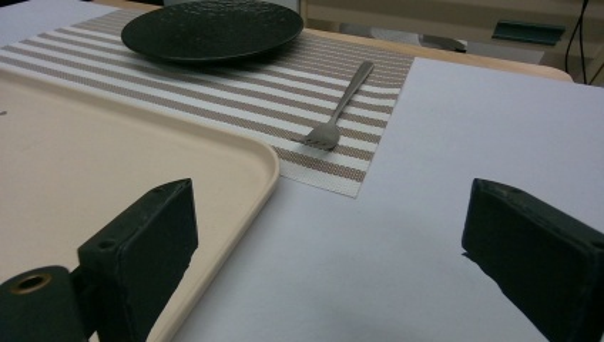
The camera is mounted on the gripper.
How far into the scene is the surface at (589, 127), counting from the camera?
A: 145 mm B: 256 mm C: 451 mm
B
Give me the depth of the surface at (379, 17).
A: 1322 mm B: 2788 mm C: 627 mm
A
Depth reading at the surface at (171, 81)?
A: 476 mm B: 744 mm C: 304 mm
C
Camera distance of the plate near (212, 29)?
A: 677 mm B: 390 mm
B
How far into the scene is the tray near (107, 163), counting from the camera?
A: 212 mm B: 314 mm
A
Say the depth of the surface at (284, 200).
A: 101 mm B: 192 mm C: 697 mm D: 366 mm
B
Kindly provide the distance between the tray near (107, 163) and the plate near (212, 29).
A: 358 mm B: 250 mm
B
